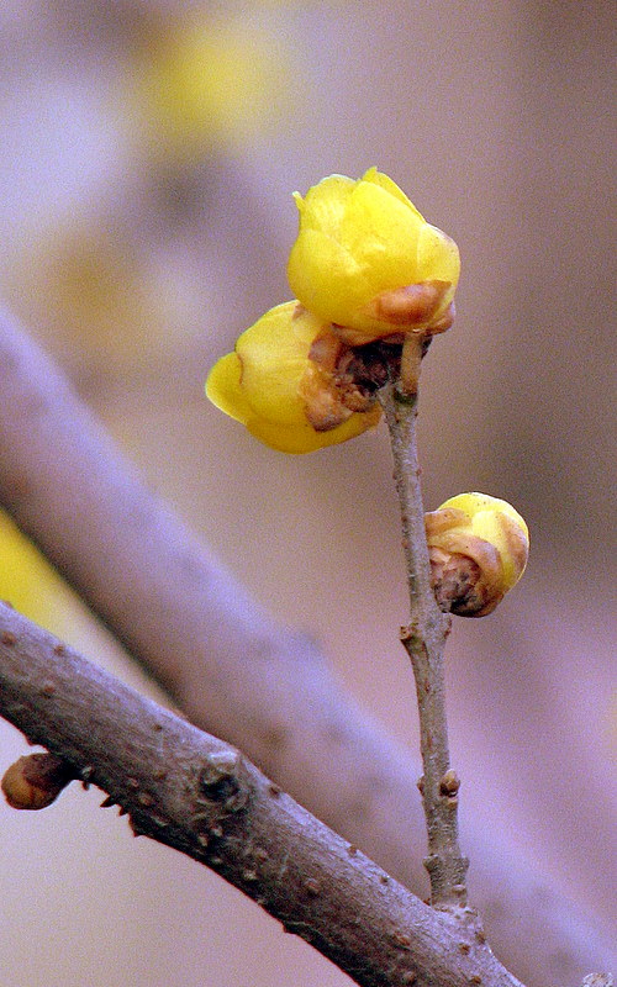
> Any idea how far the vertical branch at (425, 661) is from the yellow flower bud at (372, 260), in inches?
Approx. 1.4 in
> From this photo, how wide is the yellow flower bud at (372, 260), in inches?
Approx. 0.5 in
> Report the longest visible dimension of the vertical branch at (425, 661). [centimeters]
Approx. 4.6 cm
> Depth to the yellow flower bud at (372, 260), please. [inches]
Approx. 5.2 in
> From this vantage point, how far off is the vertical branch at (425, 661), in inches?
Approx. 5.3 in
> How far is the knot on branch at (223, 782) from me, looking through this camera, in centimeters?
Approx. 12.5 cm
